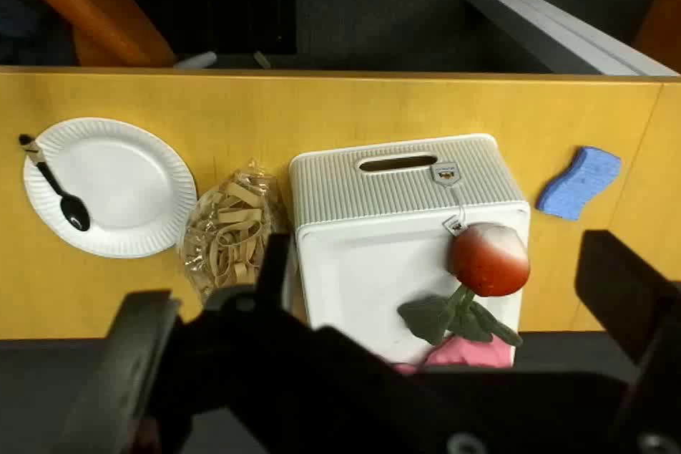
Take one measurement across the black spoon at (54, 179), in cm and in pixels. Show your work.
Real size ≈ 14.9 cm
Edges: (27, 134), (86, 230)
Apparent size = √((86 - 27)² + (230 - 134)²) = 113 px
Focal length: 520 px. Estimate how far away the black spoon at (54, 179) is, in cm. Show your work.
Depth = focal length × real size / apparent size = 520 × 14.9 / 113 = 68.6 cm
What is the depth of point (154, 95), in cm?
65.1
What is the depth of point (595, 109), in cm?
69.7
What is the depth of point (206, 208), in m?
0.609
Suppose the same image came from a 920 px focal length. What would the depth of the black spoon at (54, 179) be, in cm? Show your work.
Depth = focal length × real size / apparent size = 920 × 14.9 / 113 = 121.3 cm
